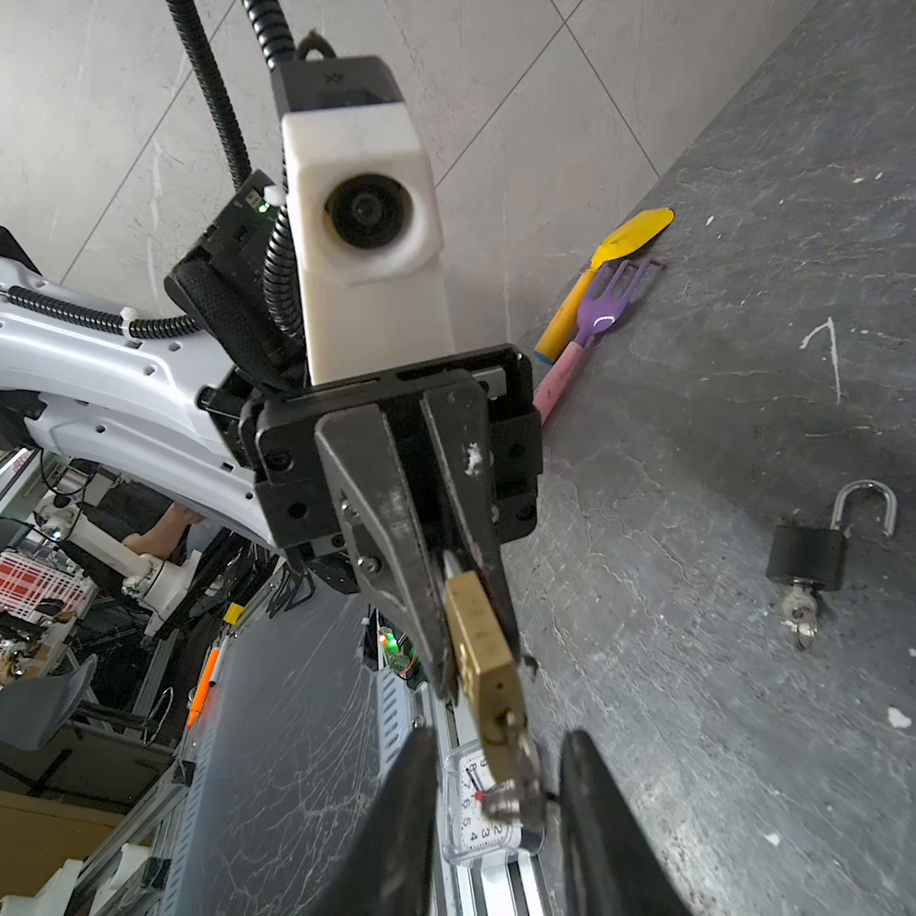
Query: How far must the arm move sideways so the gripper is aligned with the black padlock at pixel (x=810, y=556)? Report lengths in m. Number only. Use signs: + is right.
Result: 0.161
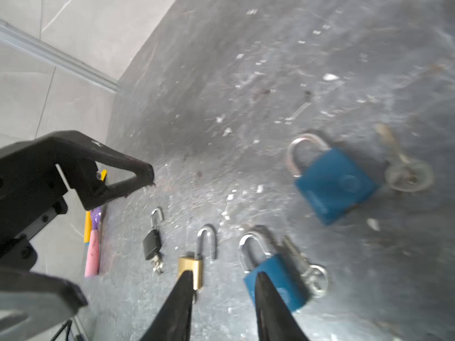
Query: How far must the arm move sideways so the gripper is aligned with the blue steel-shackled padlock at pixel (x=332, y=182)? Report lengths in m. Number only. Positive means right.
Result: 0.070
